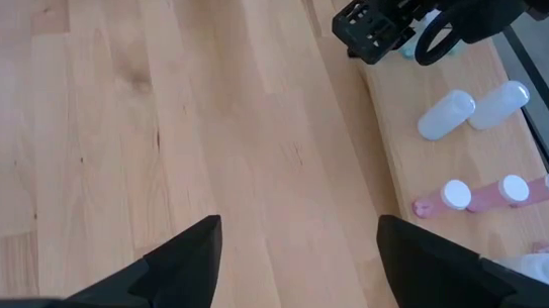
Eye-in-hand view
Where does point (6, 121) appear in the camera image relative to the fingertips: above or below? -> In the camera image, point (6, 121) is above the fingertips.
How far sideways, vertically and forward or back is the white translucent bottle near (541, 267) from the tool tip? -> Move 0.229 meters to the right, 0.123 meters down and 0.150 meters forward.
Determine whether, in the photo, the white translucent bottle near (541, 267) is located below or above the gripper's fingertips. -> The white translucent bottle near (541, 267) appears below the gripper's fingertips in the photo.
